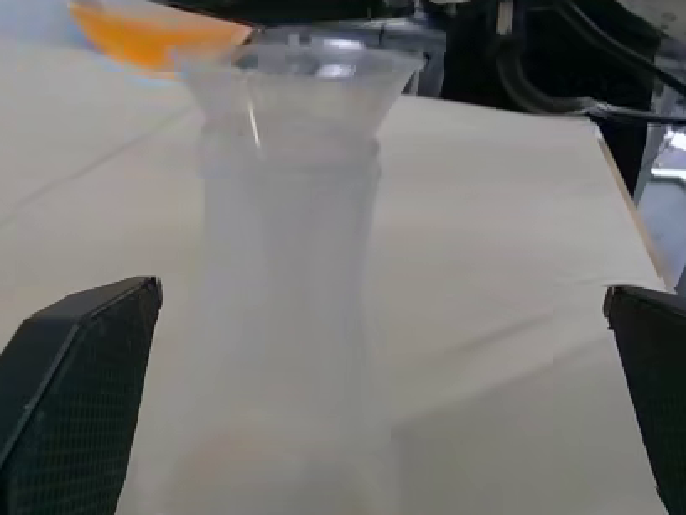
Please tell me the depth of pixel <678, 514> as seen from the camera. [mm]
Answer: Approximately 80 mm.
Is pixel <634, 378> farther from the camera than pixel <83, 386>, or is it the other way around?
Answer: Pixel <634, 378>.
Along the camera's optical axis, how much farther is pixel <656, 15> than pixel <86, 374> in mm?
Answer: Approximately 191 mm.
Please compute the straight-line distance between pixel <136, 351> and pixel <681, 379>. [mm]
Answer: Approximately 70 mm.
